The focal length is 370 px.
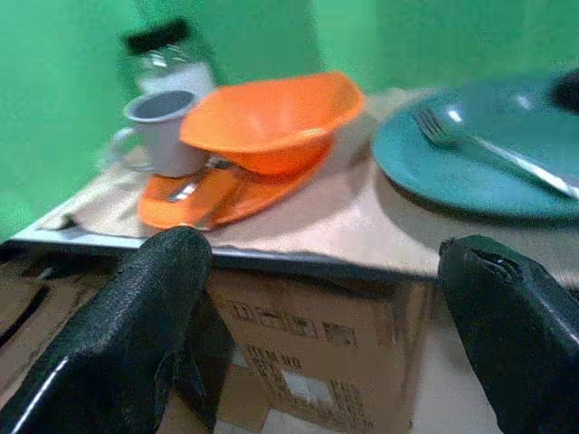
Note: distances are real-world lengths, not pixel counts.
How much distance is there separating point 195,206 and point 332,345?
1.046 ft

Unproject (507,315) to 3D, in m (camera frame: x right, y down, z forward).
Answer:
(0.041, 0.019, 0.070)

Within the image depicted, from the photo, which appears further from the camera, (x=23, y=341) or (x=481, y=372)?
(x=23, y=341)

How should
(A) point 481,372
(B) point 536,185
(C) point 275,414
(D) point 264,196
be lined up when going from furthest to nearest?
(C) point 275,414 → (D) point 264,196 → (B) point 536,185 → (A) point 481,372

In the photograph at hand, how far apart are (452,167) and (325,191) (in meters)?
0.11

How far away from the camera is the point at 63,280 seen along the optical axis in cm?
60.0

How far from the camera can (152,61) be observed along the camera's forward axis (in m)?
0.48

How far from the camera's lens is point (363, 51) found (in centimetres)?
46.2

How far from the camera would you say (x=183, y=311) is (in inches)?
3.20

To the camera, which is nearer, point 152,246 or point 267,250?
point 152,246

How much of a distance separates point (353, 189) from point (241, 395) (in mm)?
710

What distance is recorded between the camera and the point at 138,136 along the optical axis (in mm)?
385

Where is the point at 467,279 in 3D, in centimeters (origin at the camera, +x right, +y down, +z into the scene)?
(4.0, 1.4, 8.4)

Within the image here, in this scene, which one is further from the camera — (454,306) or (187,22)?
(187,22)

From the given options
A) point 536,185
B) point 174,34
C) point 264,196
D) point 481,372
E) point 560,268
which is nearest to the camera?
point 481,372

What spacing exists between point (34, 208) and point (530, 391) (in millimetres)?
523

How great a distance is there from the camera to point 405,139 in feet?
1.08

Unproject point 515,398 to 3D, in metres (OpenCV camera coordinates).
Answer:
(0.041, 0.034, 0.068)

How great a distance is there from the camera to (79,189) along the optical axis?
0.49 meters

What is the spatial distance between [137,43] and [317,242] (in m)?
0.37

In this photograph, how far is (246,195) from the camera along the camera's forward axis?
34.6cm

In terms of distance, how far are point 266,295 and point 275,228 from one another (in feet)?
0.85

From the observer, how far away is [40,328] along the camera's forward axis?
21.22 inches
